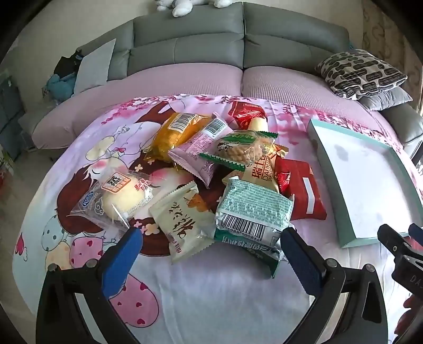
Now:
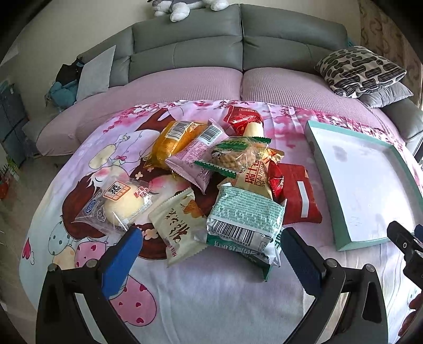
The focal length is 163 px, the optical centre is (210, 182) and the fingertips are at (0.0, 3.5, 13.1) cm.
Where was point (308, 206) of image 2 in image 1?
[314, 203]
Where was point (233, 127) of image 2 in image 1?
[237, 122]
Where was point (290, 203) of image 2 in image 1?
[297, 198]
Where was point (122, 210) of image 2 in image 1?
[122, 203]
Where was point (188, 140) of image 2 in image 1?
[191, 132]
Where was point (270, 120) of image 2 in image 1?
[272, 116]
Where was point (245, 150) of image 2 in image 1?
[253, 143]
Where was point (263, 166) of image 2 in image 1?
[269, 161]
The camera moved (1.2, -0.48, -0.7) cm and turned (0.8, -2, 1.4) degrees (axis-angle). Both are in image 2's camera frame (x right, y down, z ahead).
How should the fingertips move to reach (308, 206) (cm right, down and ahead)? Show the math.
In image 1: (314, 203)
Lens distortion: too large to triangulate
Depth ≈ 15.4 cm
Right of the camera ≈ 10.8 cm
Down from the camera ≈ 2.7 cm
From the fingertips = (right, down, depth) - fingertips = (10.8, 2.7, 15.4) - (0.0, 3.5, 13.1) = (10.8, -0.8, 2.3) cm
If I closed now, would that point be between the fingertips? no
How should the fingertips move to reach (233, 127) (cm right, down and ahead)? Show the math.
In image 1: (237, 122)
Lens distortion: small
Corrected for the turn = (237, 122) rotated by (-0.8, 2, -1.4) degrees = (241, 123)
Parallax in x = 241 - 233 = 8 px, too small to triangulate
Depth ≈ 24.2 cm
Right of the camera ≈ 3.5 cm
Down from the camera ≈ -8.5 cm
From the fingertips = (right, down, depth) - fingertips = (3.5, -8.5, 24.2) - (0.0, 3.5, 13.1) = (3.5, -12.0, 11.1) cm
If I closed now, would that point be between the fingertips? no
